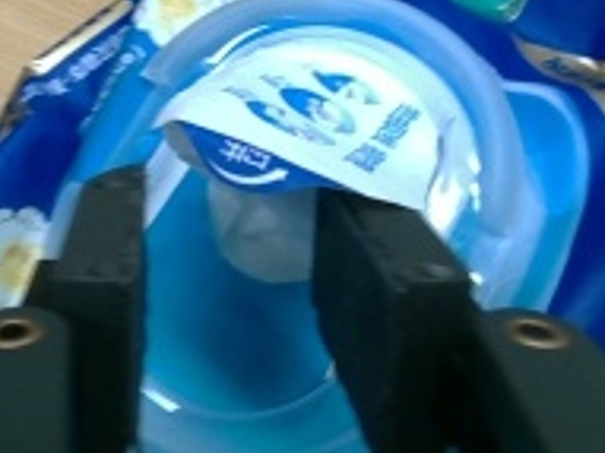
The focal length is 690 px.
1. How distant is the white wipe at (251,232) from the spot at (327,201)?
0.6 inches.
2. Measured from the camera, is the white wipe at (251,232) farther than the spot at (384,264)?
Yes.
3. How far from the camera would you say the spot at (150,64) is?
4.8 inches.
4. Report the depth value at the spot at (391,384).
2.9 inches.
